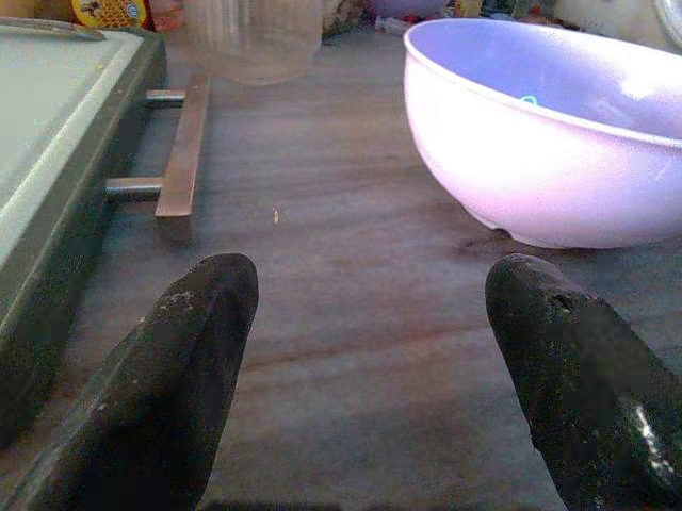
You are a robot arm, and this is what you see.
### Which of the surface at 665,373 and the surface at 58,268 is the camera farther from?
the surface at 58,268

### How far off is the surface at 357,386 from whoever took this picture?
approximately 116mm

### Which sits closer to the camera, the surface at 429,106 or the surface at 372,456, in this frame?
the surface at 372,456

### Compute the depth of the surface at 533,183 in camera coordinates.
approximately 133mm

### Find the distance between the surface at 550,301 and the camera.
approximately 75mm

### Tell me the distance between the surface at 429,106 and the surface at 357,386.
approximately 93mm

